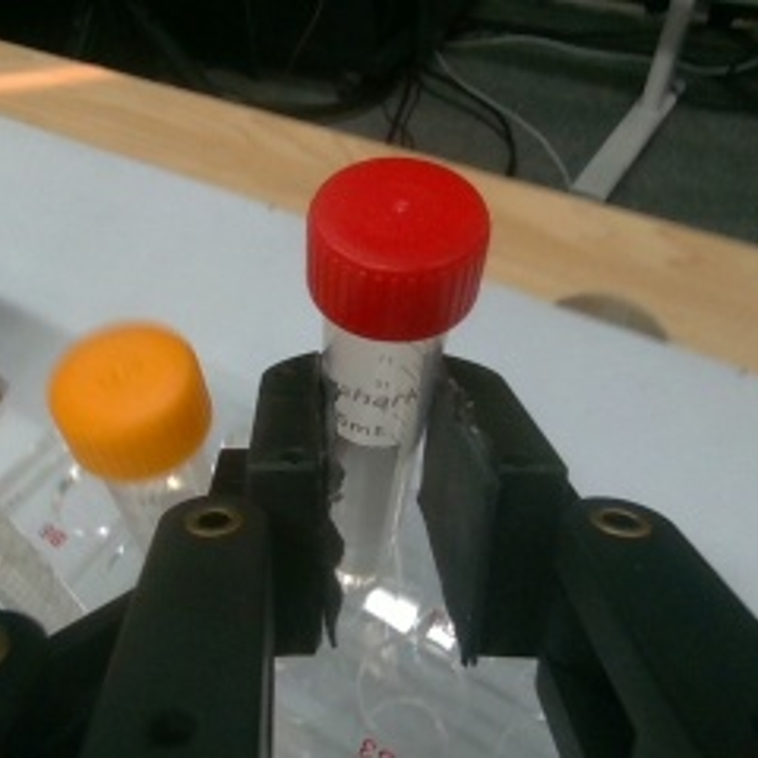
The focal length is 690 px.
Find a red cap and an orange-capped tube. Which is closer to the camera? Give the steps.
Red cap: pixel (399, 219), depth ≈ 6.2 cm
Orange-capped tube: pixel (131, 402), depth ≈ 8.9 cm
Comparison: 6.2 < 8.9
Closer to the camera: red cap
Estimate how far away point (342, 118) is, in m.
1.570
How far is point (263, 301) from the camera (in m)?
0.277
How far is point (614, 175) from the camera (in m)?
1.291
